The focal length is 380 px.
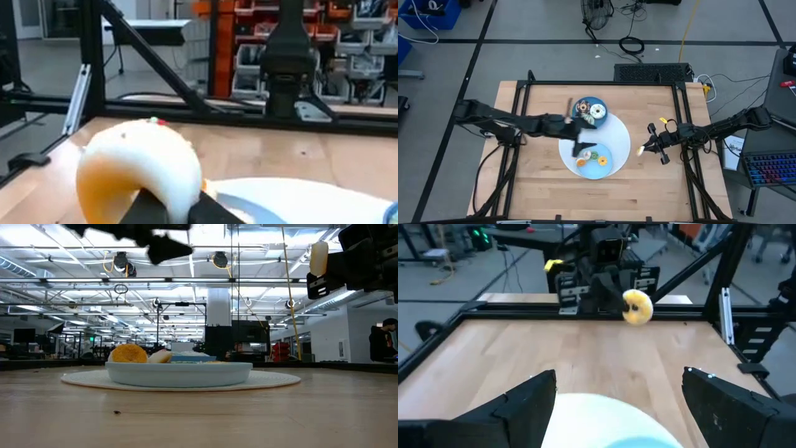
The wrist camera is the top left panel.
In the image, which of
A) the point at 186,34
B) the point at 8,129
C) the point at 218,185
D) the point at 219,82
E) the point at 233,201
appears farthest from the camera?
the point at 8,129

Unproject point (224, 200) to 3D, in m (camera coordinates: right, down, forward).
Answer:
(0.026, 0.097, 0.418)

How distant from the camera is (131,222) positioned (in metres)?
0.076

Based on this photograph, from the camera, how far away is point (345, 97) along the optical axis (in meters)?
2.313

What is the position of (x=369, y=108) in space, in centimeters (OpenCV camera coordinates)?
(33.3, -0.5, 81.7)

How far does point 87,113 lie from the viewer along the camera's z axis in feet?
2.447

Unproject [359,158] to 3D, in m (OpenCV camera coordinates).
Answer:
(0.228, 0.069, 0.588)

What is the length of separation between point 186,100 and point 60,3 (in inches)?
172.19

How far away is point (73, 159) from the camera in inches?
21.78

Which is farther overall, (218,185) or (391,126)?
(391,126)

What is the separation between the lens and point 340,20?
7.342 feet

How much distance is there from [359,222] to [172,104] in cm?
43.2

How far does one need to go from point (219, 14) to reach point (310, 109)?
1957 millimetres

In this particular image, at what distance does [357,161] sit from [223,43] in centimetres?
207.6

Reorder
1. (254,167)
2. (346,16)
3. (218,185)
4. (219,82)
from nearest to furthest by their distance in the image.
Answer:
(218,185) → (254,167) → (346,16) → (219,82)

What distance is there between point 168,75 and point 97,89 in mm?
152

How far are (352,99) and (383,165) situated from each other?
72.23 inches

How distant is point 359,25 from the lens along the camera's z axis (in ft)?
7.193

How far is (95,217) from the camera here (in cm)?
10.6

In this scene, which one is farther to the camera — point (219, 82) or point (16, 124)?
point (16, 124)

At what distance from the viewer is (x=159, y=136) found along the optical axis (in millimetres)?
98

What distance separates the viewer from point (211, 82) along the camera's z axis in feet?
8.824

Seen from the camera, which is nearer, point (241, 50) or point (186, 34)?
point (241, 50)
